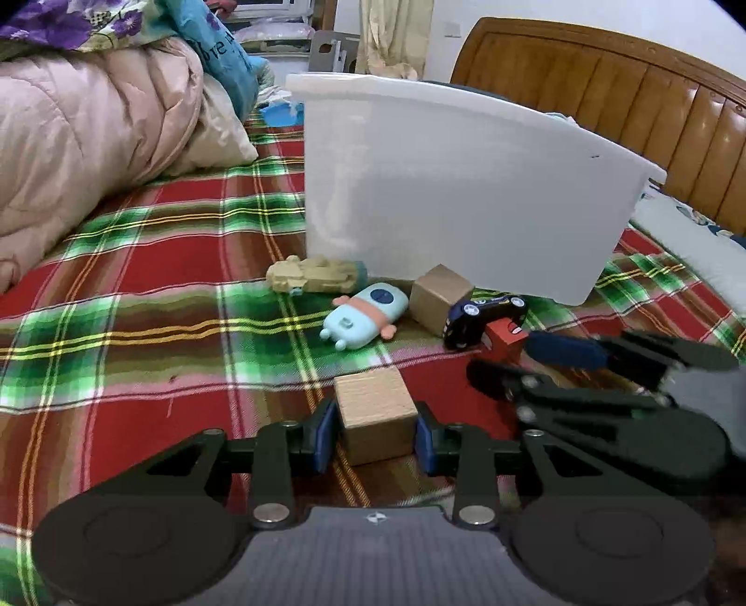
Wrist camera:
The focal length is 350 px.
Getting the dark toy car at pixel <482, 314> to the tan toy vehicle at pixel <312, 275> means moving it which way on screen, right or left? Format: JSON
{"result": "left"}
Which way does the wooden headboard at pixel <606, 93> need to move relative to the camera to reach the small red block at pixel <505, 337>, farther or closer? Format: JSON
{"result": "closer"}
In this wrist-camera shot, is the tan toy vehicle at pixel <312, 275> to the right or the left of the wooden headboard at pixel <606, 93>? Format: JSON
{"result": "left"}
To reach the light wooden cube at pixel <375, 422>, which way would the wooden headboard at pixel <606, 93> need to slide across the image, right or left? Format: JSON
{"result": "left"}
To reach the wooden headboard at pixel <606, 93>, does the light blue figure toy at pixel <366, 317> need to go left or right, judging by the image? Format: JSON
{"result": "right"}
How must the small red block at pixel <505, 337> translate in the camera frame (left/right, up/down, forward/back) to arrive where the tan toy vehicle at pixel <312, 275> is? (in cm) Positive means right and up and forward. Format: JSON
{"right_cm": -11.4, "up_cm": 3.9, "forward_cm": 2.6}
